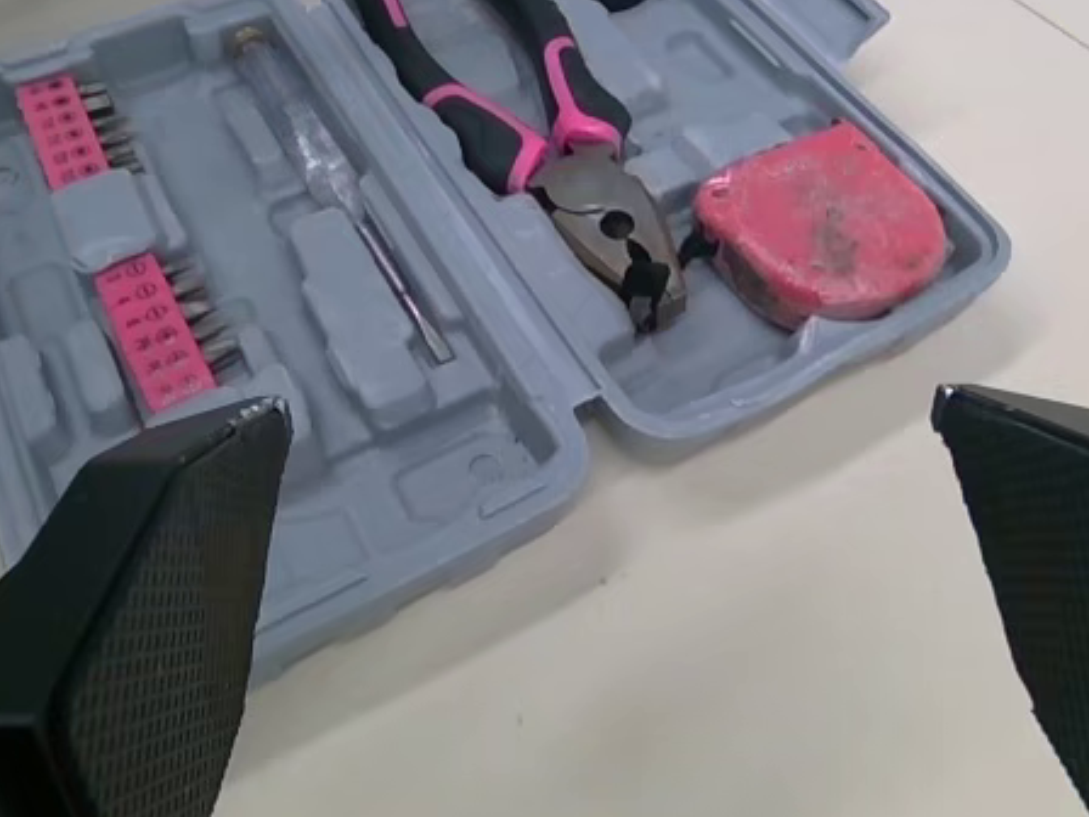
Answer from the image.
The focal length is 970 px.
Query: What gripper opening do I need for the pink perforated handle seen at (161, 353)? Use inches.
Result: 0.6 inches
Query: Tell me how far into the scene the grey tool case sits, measured from the camera. Use inches.
Result: 8.6 inches
